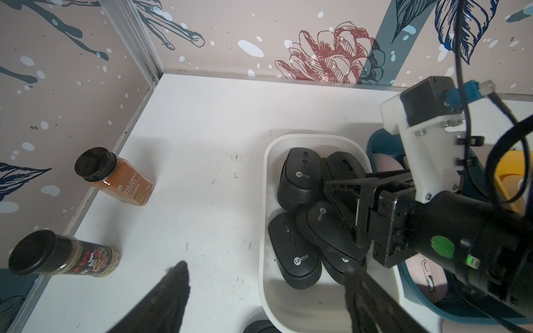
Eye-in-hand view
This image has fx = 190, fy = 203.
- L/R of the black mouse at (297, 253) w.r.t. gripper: Right.
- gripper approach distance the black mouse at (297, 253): 11.3 cm.
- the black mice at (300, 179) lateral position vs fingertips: Right 5.2 cm.
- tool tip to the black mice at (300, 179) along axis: 17.0 cm.
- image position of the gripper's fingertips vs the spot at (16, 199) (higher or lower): Lower.
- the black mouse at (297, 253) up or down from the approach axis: Down.
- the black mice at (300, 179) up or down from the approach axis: Down.
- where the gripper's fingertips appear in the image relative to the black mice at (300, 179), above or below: Below.
